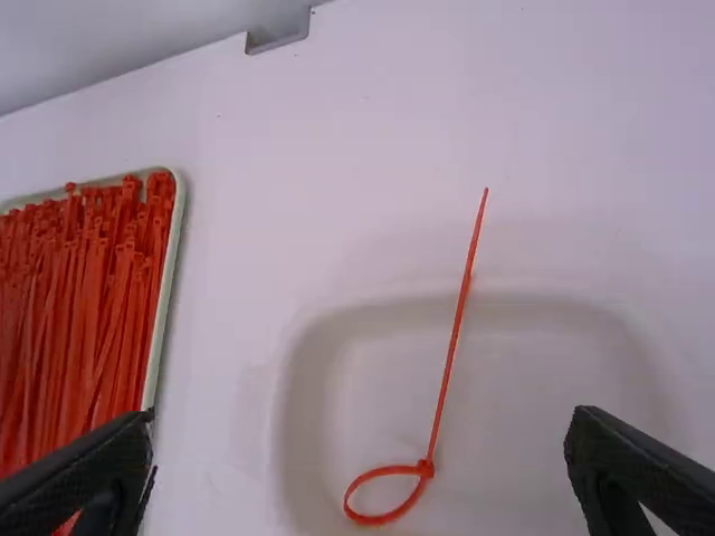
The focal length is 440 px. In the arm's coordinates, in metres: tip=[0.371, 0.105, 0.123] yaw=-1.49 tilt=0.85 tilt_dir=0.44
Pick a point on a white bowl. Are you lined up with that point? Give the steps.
White bowl: at (292, 381)
Where the gripper would land if lowered vertically: (476, 425)
Gap right in the picture ≈ -0.092 m
Gap up in the picture ≈ 0.025 m
Picture right, in the arm's axes = (cos(yaw), sin(yaw)) = (cos(-1.49), sin(-1.49)) = (0.081, -0.997)
Picture up, in the arm's axes = (-sin(yaw), cos(yaw)) = (0.997, 0.081)
Move = gap right × picture right + gap up × picture up = -0.092 × (0.081, -0.997) + 0.025 × (0.997, 0.081) = (0.017, 0.094) m
Target = tip + move = (0.371, 0.105) + (0.017, 0.094) = (0.388, 0.199) m
Distance to move = √(0.017² + 0.094²) = 0.096 m
Lined up (within 0.02 m)? 0.096 ≥ 0.02, so no
